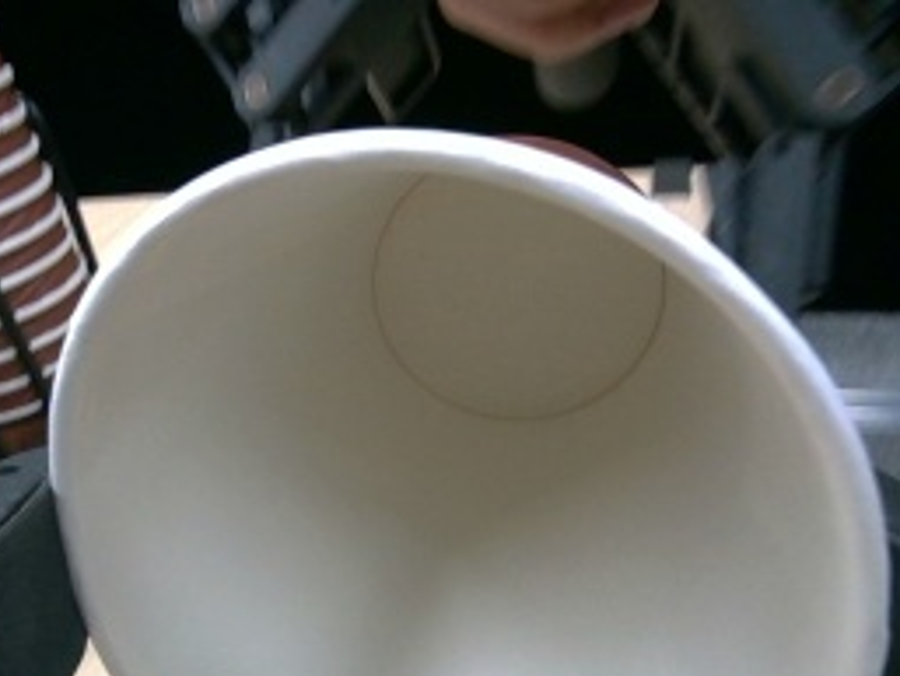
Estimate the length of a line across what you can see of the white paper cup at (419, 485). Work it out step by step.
Real size ≈ 7.7 cm
Opposite edges: (54, 485), (873, 485)
Size in pixels = 873 − 54 = 819 px
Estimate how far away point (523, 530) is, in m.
0.122
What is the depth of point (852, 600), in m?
0.063
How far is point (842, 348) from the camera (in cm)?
136.5
